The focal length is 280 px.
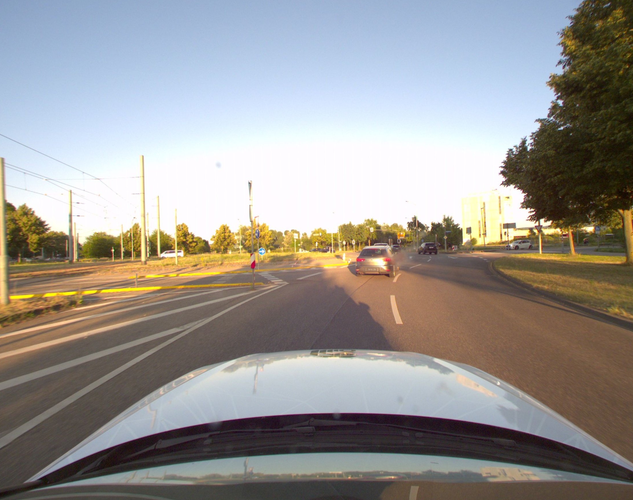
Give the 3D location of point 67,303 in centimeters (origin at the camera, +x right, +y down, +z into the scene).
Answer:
(-602, 128, 708)

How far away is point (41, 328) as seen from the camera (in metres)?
5.43

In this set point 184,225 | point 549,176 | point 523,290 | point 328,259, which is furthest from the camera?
point 184,225

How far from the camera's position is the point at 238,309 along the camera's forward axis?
21.8 feet

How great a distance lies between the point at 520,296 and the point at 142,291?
38.2ft

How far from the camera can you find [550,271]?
39.0ft

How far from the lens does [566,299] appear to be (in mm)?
6685

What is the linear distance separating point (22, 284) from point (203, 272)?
7.35 m

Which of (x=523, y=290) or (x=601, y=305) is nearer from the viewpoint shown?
(x=601, y=305)

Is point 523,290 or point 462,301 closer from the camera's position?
point 462,301

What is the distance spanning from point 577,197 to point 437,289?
403 inches

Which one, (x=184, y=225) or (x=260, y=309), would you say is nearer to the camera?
(x=260, y=309)

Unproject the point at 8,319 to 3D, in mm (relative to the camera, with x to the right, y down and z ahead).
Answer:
(-6144, 1353, 5905)

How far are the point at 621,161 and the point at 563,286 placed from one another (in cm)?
403

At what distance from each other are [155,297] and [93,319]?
2507 millimetres

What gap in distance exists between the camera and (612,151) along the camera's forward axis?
26.5ft

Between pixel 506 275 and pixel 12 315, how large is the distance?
602 inches

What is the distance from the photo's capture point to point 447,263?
1891cm

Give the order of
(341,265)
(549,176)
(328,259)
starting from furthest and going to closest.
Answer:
(328,259), (341,265), (549,176)

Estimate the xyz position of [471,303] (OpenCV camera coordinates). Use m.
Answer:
(3.89, 1.33, 6.84)

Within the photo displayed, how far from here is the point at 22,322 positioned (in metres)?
5.85

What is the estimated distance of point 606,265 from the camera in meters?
15.0

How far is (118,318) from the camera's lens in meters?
6.02
